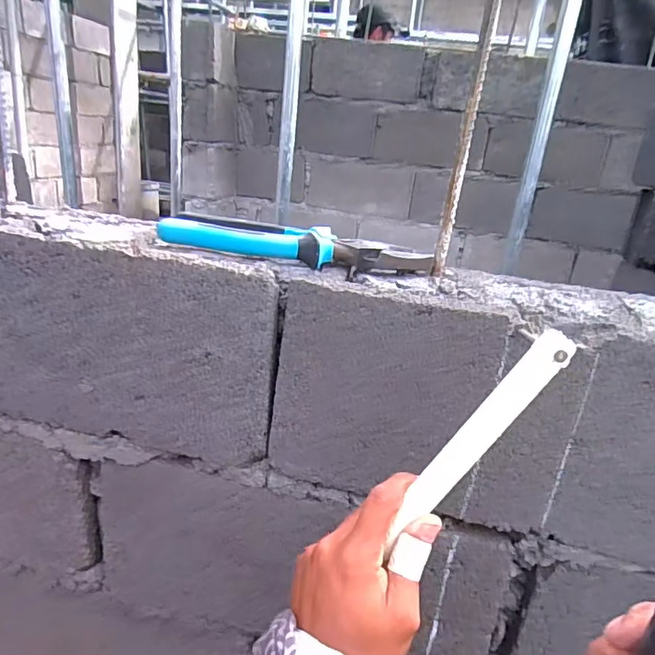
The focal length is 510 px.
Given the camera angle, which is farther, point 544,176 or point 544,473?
point 544,176

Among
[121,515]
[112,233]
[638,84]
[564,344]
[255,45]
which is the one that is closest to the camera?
[564,344]

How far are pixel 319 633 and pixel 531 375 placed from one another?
214 mm

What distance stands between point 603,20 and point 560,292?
2.126 m

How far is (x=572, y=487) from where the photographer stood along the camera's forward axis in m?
0.410

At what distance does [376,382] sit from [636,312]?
215 mm

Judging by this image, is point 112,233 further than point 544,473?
Yes

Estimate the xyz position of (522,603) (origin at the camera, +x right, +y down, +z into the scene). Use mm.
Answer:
(183, 260, 484)

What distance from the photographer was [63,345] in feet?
1.550

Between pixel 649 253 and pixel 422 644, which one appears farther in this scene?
pixel 649 253

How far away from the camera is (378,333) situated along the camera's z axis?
403 mm

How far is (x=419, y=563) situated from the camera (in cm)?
34.6

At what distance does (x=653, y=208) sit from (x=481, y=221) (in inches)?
30.58

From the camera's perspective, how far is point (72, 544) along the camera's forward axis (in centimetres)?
56.1

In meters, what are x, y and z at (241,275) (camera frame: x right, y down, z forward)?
(-0.069, -0.042, 0.412)

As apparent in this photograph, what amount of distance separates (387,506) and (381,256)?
0.198m

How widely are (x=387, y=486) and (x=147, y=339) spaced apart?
0.243 m

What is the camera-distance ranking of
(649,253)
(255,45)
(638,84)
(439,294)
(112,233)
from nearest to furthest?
1. (439,294)
2. (112,233)
3. (649,253)
4. (638,84)
5. (255,45)

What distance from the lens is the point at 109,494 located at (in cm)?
52.9

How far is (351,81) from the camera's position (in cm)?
188.8

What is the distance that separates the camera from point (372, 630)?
0.319m

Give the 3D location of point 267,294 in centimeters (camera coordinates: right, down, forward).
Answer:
(-4.8, -2.7, 41.2)

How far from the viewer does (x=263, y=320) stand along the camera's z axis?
419 mm
